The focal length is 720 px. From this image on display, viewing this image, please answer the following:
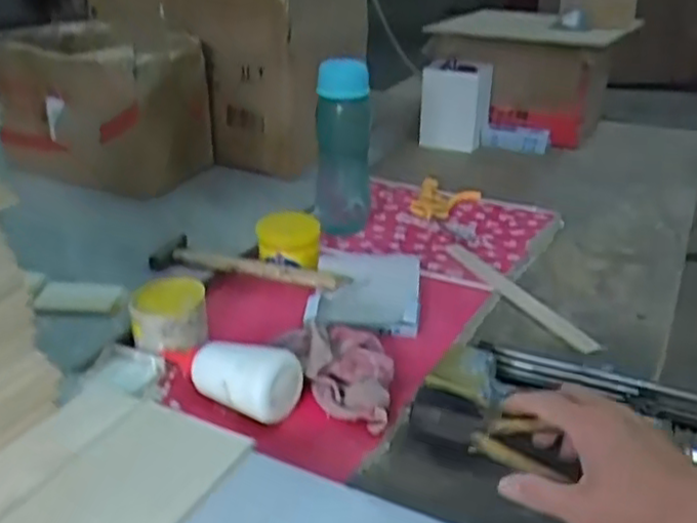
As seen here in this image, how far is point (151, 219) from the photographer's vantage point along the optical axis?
108.6cm

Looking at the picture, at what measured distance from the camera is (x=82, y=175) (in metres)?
1.21

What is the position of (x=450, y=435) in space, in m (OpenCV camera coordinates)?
(0.074, 0.126, 0.523)

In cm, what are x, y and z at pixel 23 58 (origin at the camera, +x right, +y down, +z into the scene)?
(-52.4, -32.6, 116.5)

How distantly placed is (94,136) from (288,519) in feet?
2.69

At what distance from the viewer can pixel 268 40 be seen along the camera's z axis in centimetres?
123.6

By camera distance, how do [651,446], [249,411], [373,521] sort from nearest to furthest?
1. [651,446]
2. [373,521]
3. [249,411]

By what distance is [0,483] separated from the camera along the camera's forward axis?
0.55 m

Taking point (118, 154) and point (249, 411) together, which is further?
point (118, 154)

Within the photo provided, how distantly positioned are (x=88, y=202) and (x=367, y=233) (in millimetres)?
415

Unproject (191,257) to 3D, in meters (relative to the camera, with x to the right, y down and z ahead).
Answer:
(-0.200, -0.005, 0.920)

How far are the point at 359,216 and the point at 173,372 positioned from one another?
47.7cm

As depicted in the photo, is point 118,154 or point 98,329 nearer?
point 98,329

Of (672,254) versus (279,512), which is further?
(672,254)

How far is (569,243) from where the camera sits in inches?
38.39

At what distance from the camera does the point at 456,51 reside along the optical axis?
1.65 metres

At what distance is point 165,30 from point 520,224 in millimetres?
790

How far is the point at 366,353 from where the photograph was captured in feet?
2.35

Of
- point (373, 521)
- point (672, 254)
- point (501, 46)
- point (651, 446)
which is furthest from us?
point (501, 46)

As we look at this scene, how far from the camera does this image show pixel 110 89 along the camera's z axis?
3.578ft

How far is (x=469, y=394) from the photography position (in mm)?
591

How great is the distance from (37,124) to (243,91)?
1.166ft

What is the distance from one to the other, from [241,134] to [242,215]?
263mm
